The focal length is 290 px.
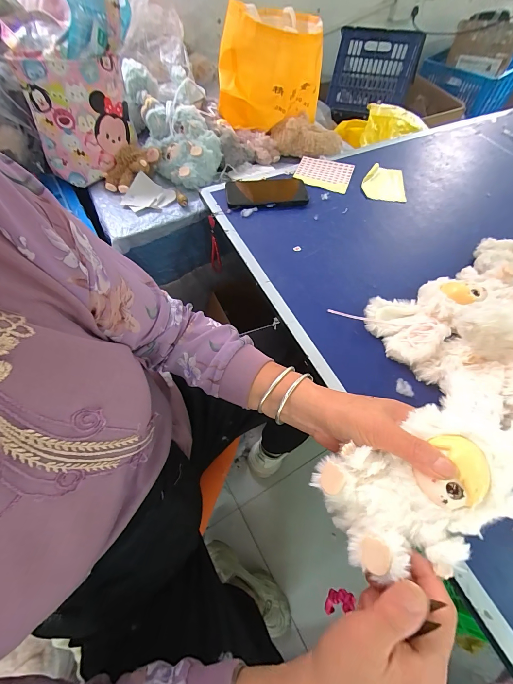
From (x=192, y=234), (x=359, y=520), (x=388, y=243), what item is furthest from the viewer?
(x=192, y=234)

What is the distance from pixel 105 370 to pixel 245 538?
0.712 metres

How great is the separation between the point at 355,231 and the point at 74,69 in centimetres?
56.9

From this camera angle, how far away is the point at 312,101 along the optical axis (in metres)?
0.687

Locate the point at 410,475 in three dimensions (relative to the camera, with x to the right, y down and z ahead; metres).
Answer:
(0.130, 0.113, 0.246)

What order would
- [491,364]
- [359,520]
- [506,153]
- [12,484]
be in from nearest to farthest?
[12,484] → [359,520] → [491,364] → [506,153]

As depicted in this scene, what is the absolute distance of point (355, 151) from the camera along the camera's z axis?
706mm

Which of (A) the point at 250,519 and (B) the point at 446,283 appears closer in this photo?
(B) the point at 446,283

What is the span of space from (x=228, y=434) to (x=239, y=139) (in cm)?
66.5

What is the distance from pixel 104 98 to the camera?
0.557 metres

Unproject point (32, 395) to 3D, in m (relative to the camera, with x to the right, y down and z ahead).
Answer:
(-0.151, 0.036, 0.197)

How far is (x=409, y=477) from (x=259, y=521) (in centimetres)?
65.7

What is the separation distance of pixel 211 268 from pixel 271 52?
1.440 ft

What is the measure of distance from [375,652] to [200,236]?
685mm

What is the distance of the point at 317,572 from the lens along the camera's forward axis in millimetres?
712

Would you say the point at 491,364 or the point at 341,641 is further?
the point at 491,364

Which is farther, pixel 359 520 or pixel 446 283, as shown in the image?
pixel 446 283

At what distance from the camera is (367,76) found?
1.235 metres

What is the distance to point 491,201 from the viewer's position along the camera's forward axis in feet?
2.027

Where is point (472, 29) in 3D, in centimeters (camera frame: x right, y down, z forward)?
(113.2, -163.5, 152.6)

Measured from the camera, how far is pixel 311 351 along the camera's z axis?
42.2cm

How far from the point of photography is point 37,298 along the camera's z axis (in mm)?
201

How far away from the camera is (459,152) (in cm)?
71.8
